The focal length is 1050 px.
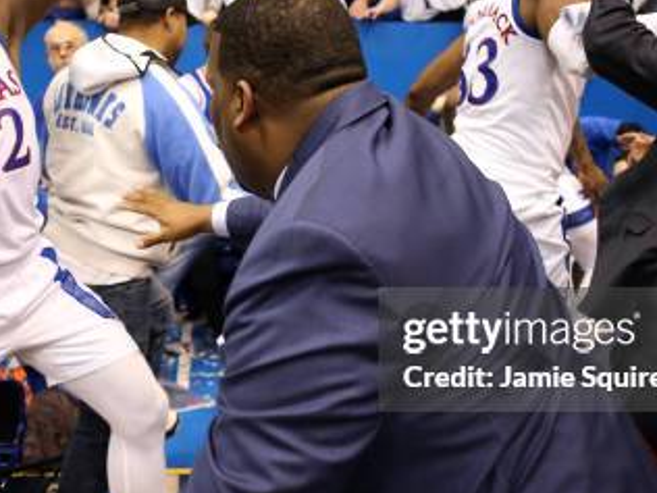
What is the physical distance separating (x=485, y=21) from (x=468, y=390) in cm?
229

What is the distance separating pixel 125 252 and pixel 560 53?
1468 mm

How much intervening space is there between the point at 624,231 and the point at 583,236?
135cm

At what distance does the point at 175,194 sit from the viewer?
10.7ft

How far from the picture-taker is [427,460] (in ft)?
4.53

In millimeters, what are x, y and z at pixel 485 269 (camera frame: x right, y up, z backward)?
(207, -30, -1412)

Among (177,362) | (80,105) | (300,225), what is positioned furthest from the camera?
(177,362)

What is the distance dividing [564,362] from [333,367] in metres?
0.38

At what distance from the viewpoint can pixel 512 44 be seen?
11.1 ft

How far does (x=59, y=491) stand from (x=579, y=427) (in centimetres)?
224

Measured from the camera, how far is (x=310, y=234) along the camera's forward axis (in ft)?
4.25

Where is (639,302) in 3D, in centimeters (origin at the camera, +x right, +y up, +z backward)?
(78, -14, -269)

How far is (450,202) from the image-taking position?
1.41m

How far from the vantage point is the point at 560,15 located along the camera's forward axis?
307cm

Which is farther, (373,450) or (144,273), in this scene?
(144,273)

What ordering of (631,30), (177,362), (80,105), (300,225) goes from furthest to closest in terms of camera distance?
(177,362) → (80,105) → (631,30) → (300,225)

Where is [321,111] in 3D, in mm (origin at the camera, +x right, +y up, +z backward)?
(-11, 189, -1471)

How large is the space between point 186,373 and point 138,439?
2.71 meters

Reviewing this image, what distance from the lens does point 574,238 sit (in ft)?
13.4

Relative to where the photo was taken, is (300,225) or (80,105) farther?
(80,105)

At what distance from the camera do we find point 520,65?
11.2ft

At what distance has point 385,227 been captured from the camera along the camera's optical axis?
1321mm

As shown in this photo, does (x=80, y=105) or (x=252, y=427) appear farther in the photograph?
(x=80, y=105)
